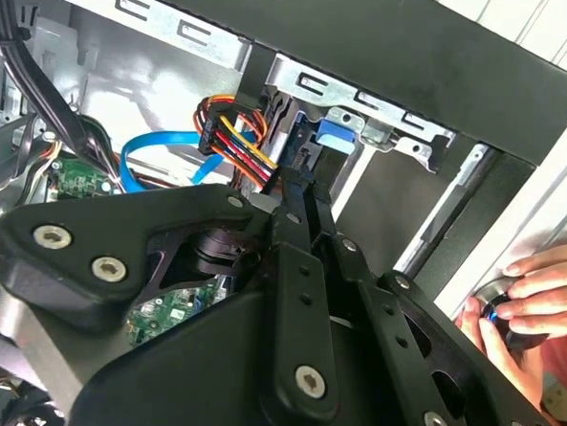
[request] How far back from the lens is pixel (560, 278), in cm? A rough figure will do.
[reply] About 37 centimeters.
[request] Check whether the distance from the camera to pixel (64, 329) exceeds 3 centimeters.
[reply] Yes.
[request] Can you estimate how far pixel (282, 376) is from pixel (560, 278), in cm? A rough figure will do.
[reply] About 41 centimeters.
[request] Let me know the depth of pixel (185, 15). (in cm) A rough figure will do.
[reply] About 13 centimeters.
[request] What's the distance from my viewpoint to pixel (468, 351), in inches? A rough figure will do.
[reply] About 4 inches.
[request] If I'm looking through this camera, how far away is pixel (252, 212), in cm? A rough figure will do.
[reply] About 12 centimeters.
